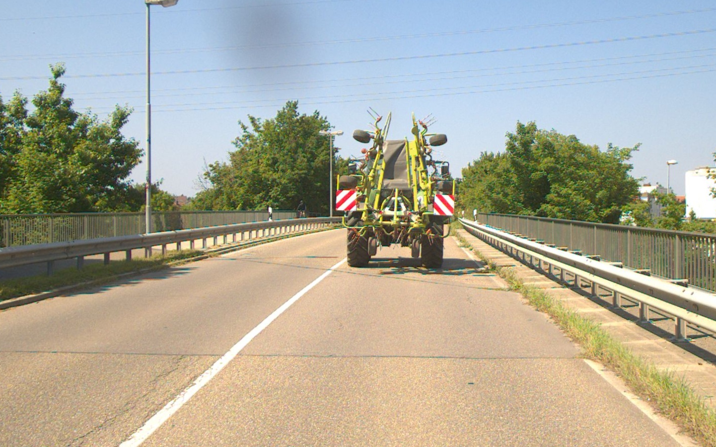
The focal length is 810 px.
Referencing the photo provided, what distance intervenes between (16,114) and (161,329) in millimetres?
26352

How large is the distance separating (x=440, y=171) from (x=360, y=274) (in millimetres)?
2735

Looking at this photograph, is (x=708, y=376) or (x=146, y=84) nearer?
(x=708, y=376)

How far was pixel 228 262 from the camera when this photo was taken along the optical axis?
70.0 feet

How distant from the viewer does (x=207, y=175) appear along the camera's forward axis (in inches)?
2809

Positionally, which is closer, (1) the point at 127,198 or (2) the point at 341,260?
(2) the point at 341,260

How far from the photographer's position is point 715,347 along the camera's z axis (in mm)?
7930

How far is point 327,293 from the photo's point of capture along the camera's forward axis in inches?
541

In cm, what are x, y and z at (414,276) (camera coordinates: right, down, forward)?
(120, 106, 1719)

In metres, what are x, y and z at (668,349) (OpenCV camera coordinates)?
(3.09, 1.20, 7.93)

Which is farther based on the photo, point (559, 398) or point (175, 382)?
point (175, 382)

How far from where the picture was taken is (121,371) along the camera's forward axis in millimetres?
7731

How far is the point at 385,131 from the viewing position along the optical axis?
17.7 meters

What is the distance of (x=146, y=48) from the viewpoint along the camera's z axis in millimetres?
20781

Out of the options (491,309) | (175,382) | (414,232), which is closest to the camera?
(175,382)

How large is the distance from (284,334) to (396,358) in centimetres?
189

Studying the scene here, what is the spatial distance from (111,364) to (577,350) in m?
4.71

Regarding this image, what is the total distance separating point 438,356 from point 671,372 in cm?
260

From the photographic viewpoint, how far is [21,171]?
30886mm

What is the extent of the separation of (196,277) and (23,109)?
19.7 m

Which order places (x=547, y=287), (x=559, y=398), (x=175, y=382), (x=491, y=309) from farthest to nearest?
(x=547, y=287) > (x=491, y=309) > (x=175, y=382) > (x=559, y=398)

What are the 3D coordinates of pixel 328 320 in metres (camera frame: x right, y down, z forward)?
(-0.38, 1.21, 10.68)

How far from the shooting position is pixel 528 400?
6.43m
